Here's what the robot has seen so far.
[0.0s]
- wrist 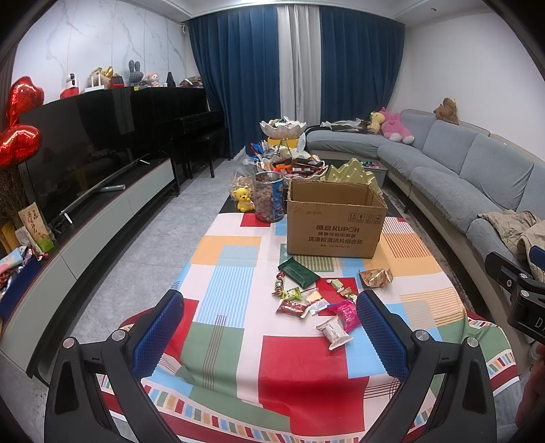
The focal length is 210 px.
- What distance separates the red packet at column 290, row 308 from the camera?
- 38.8 cm
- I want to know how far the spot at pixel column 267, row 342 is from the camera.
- 34.6 cm
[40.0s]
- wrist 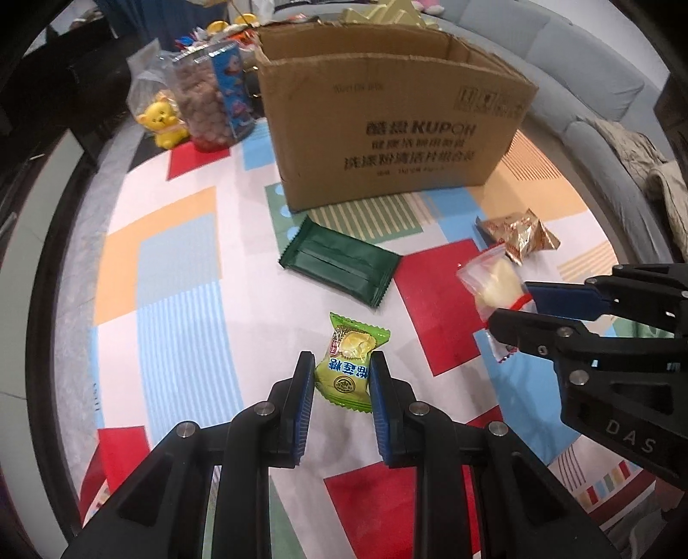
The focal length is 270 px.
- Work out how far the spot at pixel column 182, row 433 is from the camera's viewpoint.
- 6.2 cm
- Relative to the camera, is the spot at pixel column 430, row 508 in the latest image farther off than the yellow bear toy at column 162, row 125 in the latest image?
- nope
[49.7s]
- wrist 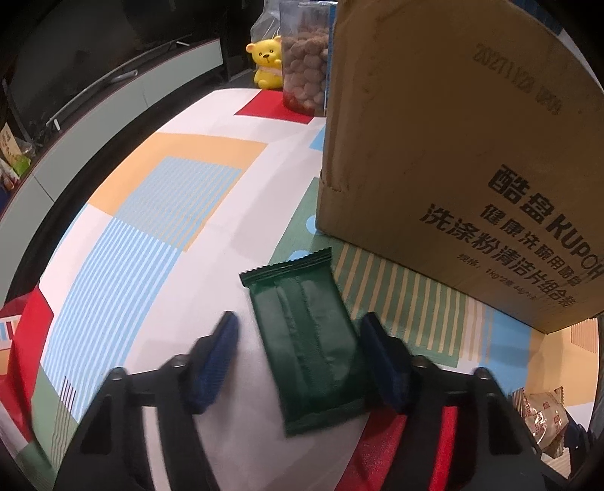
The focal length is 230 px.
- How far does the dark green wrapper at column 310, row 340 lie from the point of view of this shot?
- 11.1 cm
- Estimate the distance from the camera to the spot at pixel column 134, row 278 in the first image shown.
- 102.0 cm
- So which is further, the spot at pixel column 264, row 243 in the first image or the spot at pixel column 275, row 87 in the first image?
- the spot at pixel column 275, row 87 in the first image
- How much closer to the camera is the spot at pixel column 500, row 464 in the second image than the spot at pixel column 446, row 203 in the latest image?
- 3.1 cm
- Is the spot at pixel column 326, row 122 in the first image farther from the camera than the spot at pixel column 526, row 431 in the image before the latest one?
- yep
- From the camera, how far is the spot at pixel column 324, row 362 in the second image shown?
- 11.5 cm
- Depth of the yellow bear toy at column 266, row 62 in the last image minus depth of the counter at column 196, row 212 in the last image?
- 8.1 cm
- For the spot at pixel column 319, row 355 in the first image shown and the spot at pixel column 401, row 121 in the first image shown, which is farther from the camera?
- the spot at pixel column 401, row 121 in the first image shown
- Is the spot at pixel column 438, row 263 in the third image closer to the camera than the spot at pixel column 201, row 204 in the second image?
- yep
